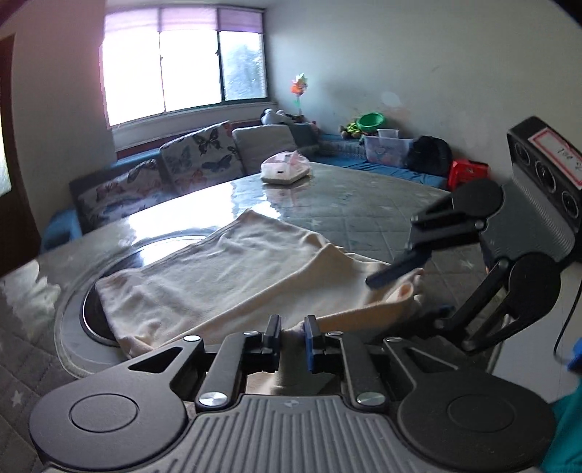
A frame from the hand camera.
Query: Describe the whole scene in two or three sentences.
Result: A beige cloth lies spread on a shiny grey patterned table, with black robot parts in the foreground and a black robot arm reaching in from the right. Behind the table are a cushioned seat, a bright window and several items along the far wall.
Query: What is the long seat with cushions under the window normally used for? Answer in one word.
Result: Sitting
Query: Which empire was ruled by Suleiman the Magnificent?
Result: The Ottoman Empire
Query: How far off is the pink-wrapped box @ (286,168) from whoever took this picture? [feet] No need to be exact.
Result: 2 feet
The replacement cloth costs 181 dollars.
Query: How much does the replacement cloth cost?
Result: 181 dollars
